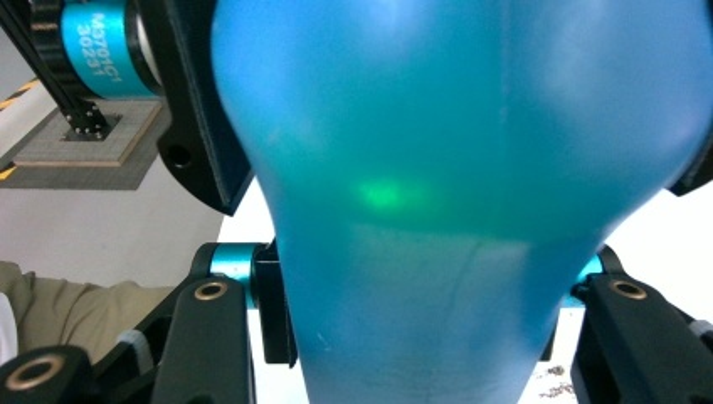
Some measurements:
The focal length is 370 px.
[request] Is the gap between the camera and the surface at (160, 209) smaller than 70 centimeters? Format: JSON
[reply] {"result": false}
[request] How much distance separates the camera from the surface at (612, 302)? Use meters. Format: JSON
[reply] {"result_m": 0.065}
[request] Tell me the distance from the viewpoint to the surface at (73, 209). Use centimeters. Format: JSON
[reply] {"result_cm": 120.9}
